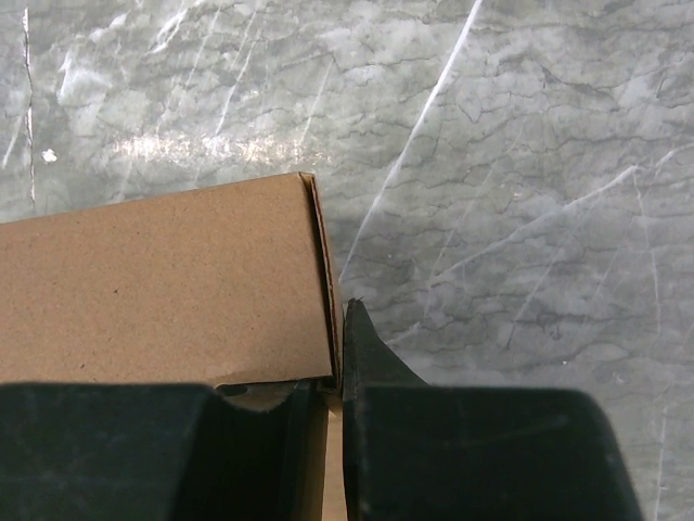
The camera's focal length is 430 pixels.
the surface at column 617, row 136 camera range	16.5 cm
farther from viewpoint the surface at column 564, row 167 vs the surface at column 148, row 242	the surface at column 564, row 167
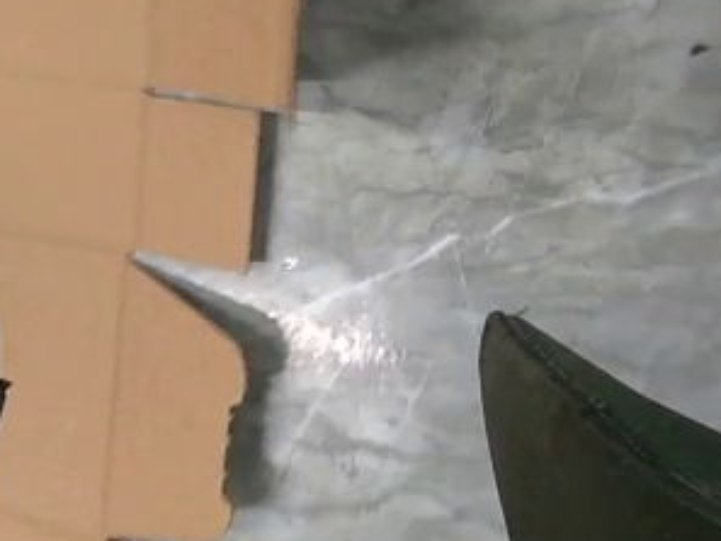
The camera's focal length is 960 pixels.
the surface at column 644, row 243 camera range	23.9 cm
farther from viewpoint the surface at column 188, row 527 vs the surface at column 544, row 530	the surface at column 188, row 527
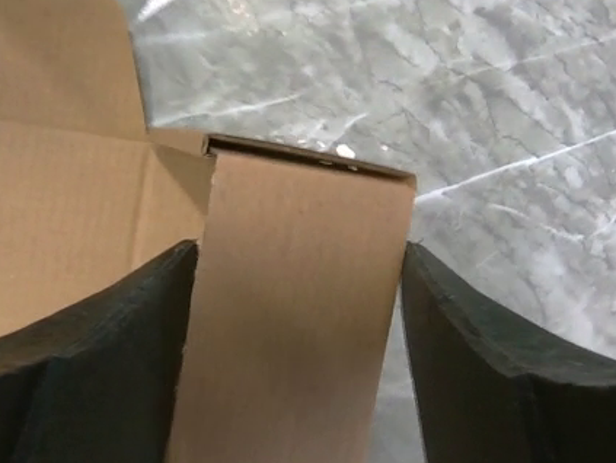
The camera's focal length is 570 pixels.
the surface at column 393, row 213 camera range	13.0 cm
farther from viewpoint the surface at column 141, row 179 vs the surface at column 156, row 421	the surface at column 141, row 179
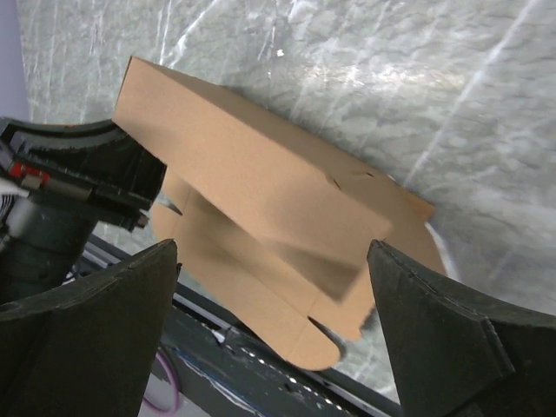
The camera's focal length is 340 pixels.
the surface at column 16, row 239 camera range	22.7 cm
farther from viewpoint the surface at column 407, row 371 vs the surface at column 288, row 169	the surface at column 288, row 169
